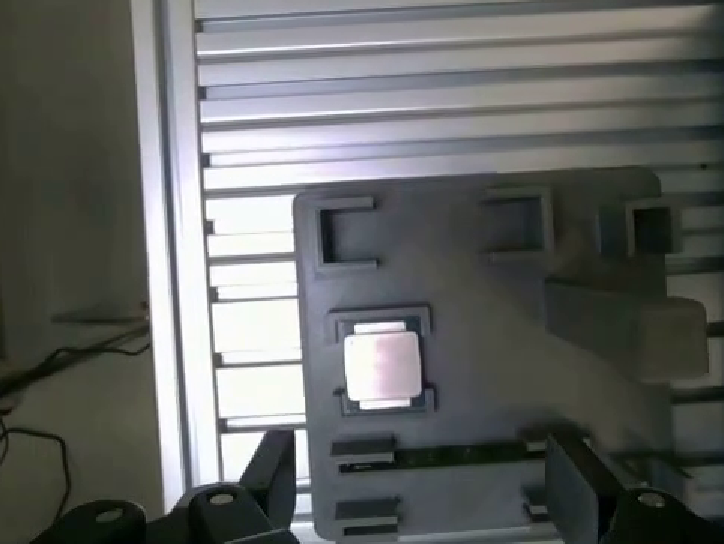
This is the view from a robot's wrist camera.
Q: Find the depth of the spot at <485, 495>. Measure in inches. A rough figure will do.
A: Its depth is about 13 inches.
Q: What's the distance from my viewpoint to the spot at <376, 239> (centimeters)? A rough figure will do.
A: Looks like 34 centimeters.
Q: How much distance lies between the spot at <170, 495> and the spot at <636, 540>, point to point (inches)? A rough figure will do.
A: About 13 inches, straight-line.
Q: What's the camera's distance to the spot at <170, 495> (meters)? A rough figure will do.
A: 0.35 meters from the camera.
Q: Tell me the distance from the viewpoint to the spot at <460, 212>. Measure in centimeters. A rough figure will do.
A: Close to 34 centimeters.
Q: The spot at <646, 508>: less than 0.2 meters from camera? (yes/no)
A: yes
